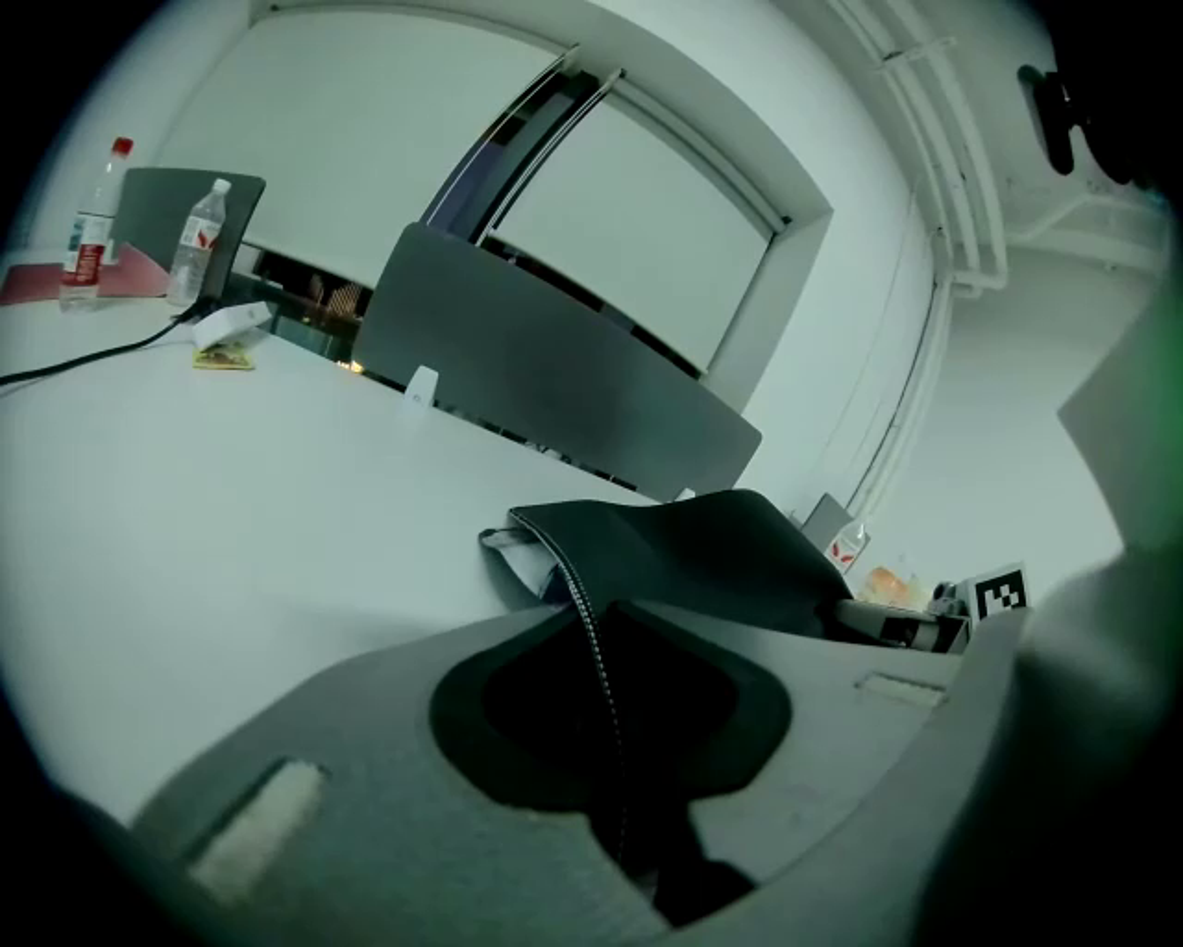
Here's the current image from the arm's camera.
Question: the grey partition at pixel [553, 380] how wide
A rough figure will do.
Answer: Best guess: 24 cm.

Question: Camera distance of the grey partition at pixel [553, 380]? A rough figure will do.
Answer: It's 42 cm away.

